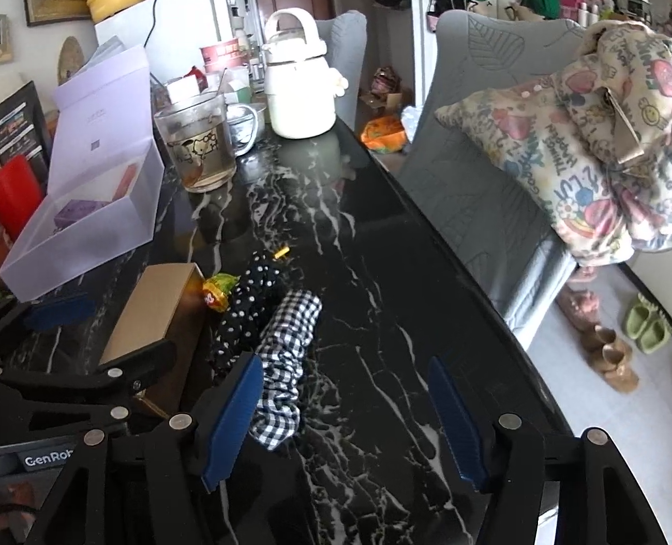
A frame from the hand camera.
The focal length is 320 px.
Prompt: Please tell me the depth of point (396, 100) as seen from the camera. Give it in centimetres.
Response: 206 cm

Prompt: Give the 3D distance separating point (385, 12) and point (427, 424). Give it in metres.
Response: 2.80 m

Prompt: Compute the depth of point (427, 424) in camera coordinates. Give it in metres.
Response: 0.15 m

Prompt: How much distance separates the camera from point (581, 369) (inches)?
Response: 32 in

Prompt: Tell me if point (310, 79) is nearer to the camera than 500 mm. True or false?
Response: true

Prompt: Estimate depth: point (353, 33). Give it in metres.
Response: 0.53 m

